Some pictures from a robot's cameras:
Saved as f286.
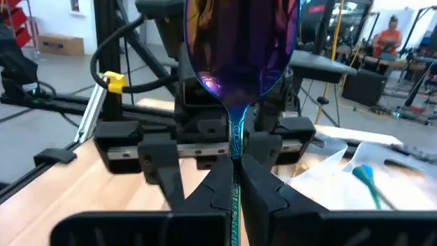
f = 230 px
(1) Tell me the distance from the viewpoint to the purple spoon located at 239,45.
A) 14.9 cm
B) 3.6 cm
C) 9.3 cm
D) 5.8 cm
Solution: C) 9.3 cm
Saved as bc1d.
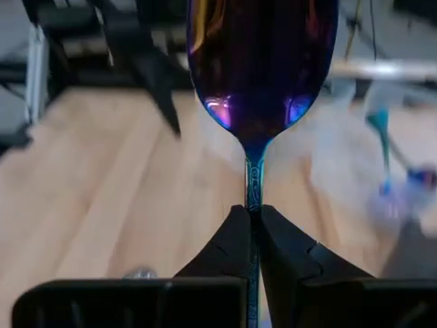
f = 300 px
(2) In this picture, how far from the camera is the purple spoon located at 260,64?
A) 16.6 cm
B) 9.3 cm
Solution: B) 9.3 cm
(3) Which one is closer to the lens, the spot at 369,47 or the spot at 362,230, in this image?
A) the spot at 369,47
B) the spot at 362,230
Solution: B) the spot at 362,230
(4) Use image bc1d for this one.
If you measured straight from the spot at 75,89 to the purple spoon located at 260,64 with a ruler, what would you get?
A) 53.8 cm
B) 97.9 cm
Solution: A) 53.8 cm
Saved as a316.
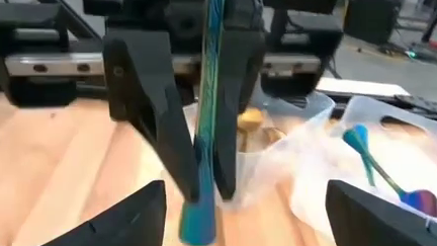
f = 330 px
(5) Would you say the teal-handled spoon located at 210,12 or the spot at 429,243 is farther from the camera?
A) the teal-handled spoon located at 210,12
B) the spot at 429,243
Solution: A) the teal-handled spoon located at 210,12
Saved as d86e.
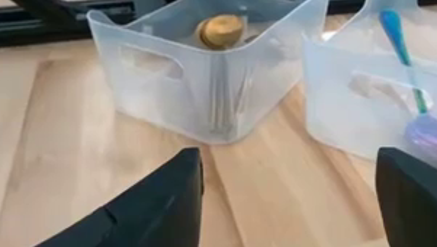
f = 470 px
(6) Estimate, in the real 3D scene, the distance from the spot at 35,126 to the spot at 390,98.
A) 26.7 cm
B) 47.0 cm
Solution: A) 26.7 cm
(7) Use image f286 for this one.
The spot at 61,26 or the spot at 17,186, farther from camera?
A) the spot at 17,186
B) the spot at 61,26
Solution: B) the spot at 61,26
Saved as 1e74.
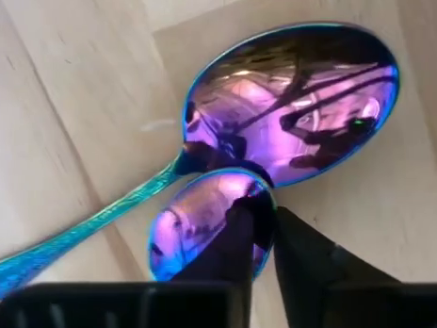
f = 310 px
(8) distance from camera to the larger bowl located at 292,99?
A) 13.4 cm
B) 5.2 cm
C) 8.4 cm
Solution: C) 8.4 cm
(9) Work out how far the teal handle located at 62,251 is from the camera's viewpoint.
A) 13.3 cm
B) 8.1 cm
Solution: A) 13.3 cm
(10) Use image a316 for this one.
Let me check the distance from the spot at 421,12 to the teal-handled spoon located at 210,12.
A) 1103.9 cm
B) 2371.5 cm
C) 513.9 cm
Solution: C) 513.9 cm
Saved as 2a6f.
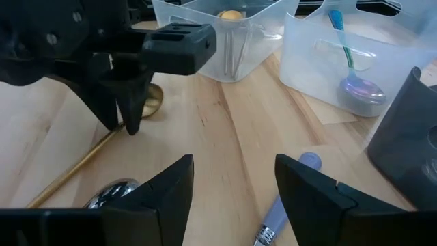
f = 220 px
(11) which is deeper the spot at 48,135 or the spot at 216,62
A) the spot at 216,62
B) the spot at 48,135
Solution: A) the spot at 216,62
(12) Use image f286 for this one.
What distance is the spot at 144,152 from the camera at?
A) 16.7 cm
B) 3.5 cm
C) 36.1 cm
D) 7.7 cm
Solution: A) 16.7 cm
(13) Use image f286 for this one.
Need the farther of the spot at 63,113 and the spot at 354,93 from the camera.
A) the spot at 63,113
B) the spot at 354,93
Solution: B) the spot at 354,93
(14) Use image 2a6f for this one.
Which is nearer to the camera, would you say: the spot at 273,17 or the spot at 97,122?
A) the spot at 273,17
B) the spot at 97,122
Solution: B) the spot at 97,122
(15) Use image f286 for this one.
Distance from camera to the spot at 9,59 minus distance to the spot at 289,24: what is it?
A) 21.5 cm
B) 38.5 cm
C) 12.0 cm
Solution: B) 38.5 cm
